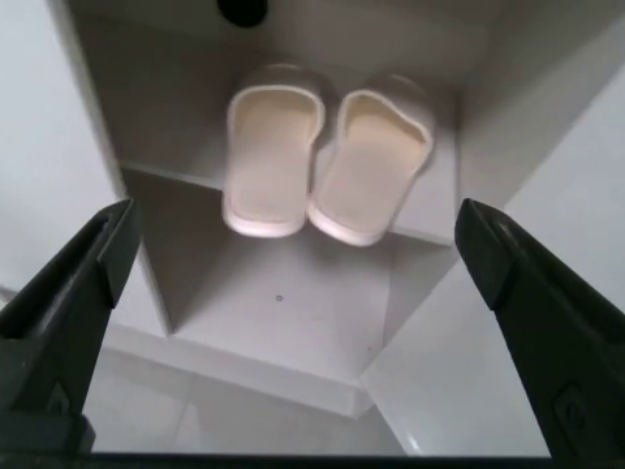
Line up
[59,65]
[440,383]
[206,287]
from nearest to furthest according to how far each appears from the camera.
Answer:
1. [59,65]
2. [440,383]
3. [206,287]

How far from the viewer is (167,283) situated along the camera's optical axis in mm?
568

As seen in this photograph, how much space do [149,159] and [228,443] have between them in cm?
44.3

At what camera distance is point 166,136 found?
41.9 centimetres

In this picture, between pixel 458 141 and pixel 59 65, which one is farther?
pixel 458 141

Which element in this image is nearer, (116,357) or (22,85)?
(22,85)

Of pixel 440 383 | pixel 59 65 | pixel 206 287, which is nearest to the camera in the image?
pixel 59 65

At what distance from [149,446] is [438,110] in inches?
23.59

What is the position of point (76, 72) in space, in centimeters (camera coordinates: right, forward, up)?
(-13.3, 22.6, 9.1)

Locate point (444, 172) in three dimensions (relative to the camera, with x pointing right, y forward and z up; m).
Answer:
(0.124, 0.416, 0.059)

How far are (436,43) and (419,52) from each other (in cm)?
2.0

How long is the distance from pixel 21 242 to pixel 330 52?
1.303ft

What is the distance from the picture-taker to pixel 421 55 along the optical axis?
0.474m

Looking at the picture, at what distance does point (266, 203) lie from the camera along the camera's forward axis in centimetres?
36.2

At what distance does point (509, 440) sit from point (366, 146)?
277mm

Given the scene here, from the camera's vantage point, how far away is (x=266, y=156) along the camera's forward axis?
1.310 ft

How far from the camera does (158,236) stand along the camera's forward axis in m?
0.607

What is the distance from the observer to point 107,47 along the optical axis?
47.8 centimetres

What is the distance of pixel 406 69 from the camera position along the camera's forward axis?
0.492 m

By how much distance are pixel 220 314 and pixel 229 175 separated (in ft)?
0.794

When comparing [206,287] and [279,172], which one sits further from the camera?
[206,287]

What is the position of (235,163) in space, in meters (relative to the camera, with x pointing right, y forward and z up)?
(-0.073, 0.390, 0.066)

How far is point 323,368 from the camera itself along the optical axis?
538 millimetres
